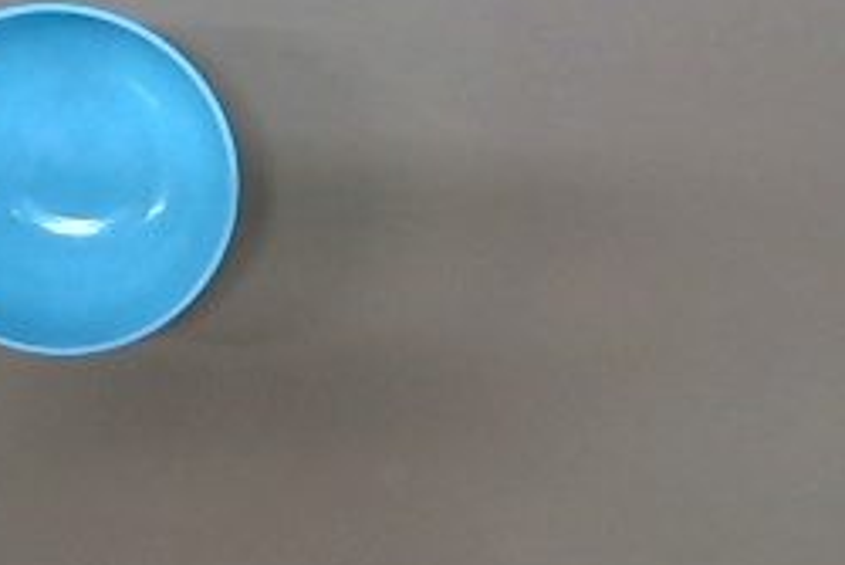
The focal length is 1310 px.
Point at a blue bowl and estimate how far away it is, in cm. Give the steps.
Location: (55, 147)
Opposite edges: (59, 5), (59, 353)
Span in pixels = 353 − 5 = 348 px
Physical span ≈ 13.7 cm
Distance = focal length × physical span / span in pixels = 1310 × 13.7 / 348 = 51.6 cm
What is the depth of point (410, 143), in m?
0.542
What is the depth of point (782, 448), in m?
0.567
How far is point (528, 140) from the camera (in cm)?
54.2
